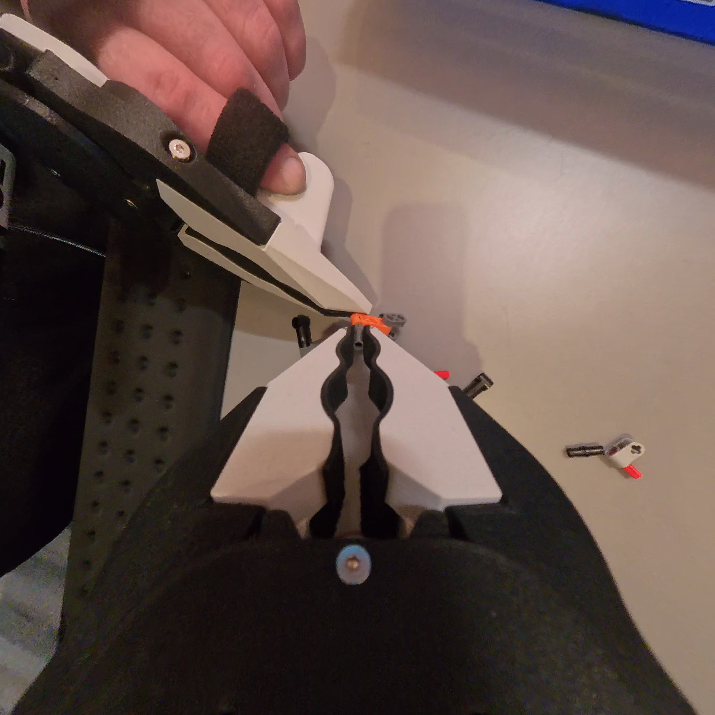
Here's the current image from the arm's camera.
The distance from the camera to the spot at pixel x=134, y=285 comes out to 8.0 in.
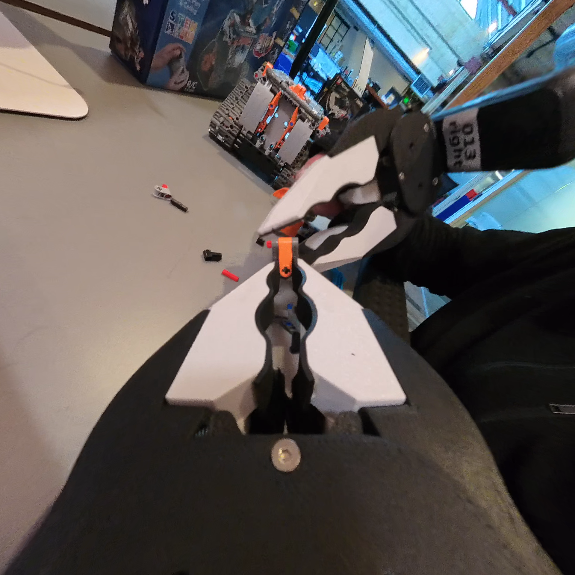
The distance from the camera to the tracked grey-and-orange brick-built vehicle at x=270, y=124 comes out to 13.5 in.
